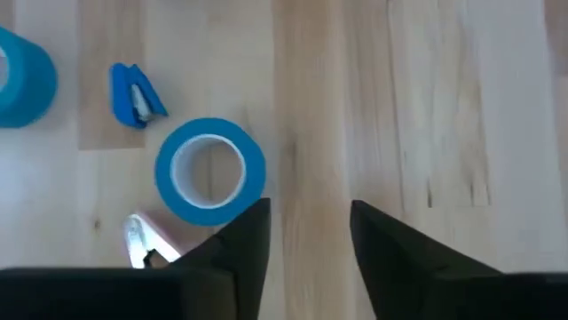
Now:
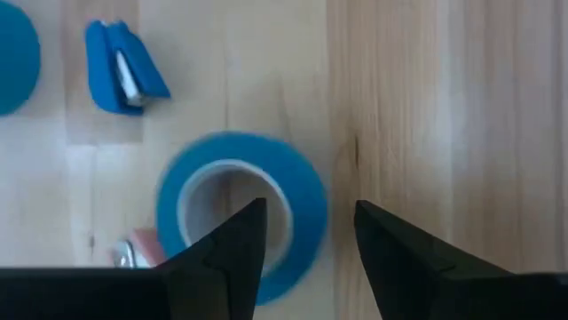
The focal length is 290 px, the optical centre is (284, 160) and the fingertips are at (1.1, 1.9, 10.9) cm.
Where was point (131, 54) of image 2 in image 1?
[145, 87]
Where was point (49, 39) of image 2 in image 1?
[65, 70]
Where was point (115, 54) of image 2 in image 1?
[131, 86]
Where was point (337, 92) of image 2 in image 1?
[282, 115]
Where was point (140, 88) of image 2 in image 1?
[152, 110]
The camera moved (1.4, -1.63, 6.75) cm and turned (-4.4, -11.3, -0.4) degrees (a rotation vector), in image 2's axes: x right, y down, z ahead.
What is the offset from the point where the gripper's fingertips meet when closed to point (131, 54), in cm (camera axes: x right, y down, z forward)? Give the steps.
Same point in image 1: (145, 87)
Lens distortion: small
With the camera's turn undone = (145, 87) rotated by (4.4, 11.3, 0.4) degrees = (208, 68)
Parallax in x = 208 - 131 = 77 px
Pixels from centre = 208 - 284 = -76 px
Depth = (focal length · move right - pixels from centre · move ahead) / parallax = (290 · 1.4 - (-76) · 6.75) / 77 = (406 - (-513)) / 77 = 919 / 77 = 11.9 cm
Right of the camera = (x - centre x) · depth / focal length = (131 - 284) · 11.9 / 290 = -6.3 cm
Down from the camera = (y - centre y) · depth / focal length = (54 - 160) · 11.9 / 290 = -4.3 cm
Offset = (right, down, depth) - fingertips = (-6.3, -4.3, 11.9) - (1.1, 1.9, 10.9) = (-7.4, -6.2, 1.0) cm
Between the fingers? no
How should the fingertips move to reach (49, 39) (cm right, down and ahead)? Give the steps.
Same point in image 1: (65, 70)
Lens distortion: small
With the camera's turn undone = (65, 70) rotated by (4.4, 11.3, 0.4) degrees = (141, 56)
Parallax in x = 141 - 49 = 92 px
Pixels from centre = 141 - 284 = -143 px
Depth = (focal length · move right - pixels from centre · move ahead) / parallax = (290 · 1.4 - (-143) · 6.75) / 92 = (406 - (-965.25)) / 92 = 1371.25 / 92 = 14.9 cm
Right of the camera ≈ -12.2 cm
Down from the camera ≈ -6.3 cm
Offset = (right, down, depth) - fingertips = (-12.2, -6.3, 14.9) - (1.1, 1.9, 10.9) = (-13.3, -8.2, 4.0) cm
Between the fingers? no
